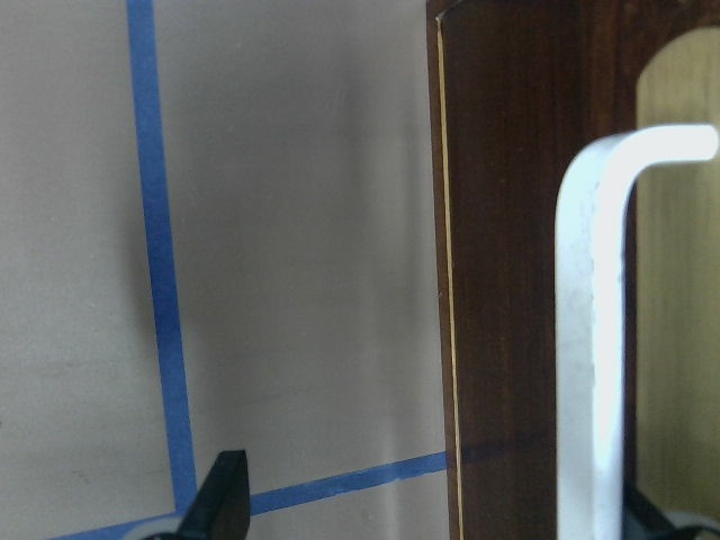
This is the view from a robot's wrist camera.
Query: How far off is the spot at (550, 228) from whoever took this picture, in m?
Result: In this image, the depth of the spot at (550, 228) is roughly 0.183 m.
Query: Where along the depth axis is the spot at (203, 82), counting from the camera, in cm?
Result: The spot at (203, 82) is at a depth of 22.2 cm.
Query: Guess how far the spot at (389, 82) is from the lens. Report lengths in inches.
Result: In camera coordinates, the spot at (389, 82) has a depth of 9.9 in.
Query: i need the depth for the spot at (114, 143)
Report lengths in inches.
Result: The spot at (114, 143) lies at roughly 8.4 in from the camera.
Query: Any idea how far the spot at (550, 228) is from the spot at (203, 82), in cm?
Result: The spot at (550, 228) and the spot at (203, 82) sit about 15.4 cm from each other.
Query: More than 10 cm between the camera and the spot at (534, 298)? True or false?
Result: True.
